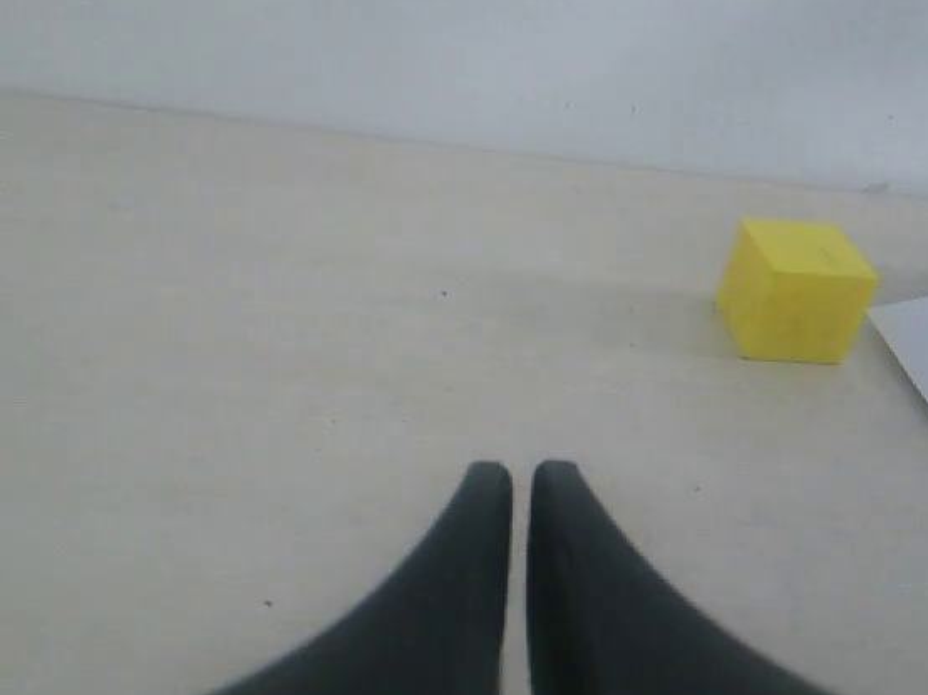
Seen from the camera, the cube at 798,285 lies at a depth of 450 millimeters.
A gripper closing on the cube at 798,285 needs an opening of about 90 millimeters.
